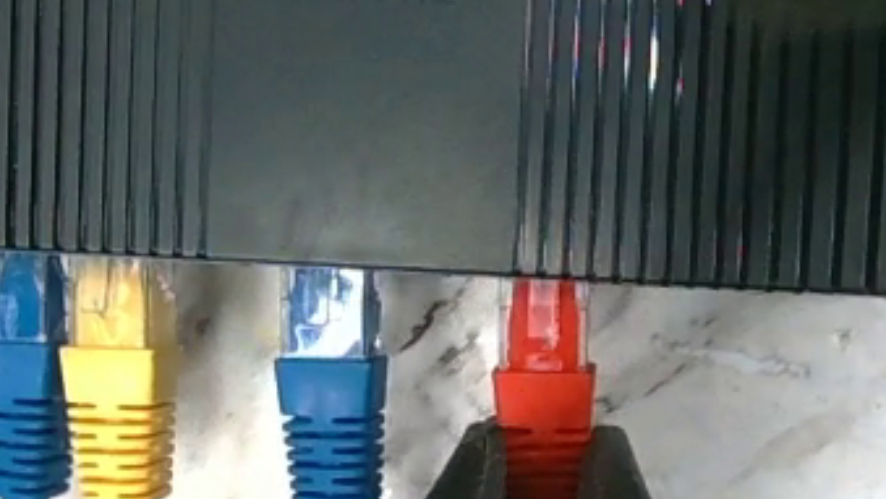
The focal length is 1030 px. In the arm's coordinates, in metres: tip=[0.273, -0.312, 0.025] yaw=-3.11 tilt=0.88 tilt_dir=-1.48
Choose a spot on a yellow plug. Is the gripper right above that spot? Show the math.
Yellow plug: at (124, 354)
Going straight down, the gripper lands at: (552, 450)
Offset right in the image: about -0.058 m
Offset up in the image: about 0.015 m
Image right, in the arm's axes = (cos(yaw), sin(yaw)) = (cos(-3.11), sin(-3.11)) = (-1.000, -0.032)
Image up, in the arm's axes = (-sin(yaw), cos(yaw)) = (0.032, -1.000)
Move = offset right * image right + offset up * image up = -0.058 * (-1.000, -0.032) + 0.015 * (0.032, -1.000) = (0.058, -0.013) m
Target = tip + move = (0.273, -0.312) + (0.058, -0.013) = (0.331, -0.325) m
Length of the move = sqrt(0.058^2 + (-0.013)^2) = 0.059 m
Lined up (within 0.02 m)? 0.059 >= 0.02, so no
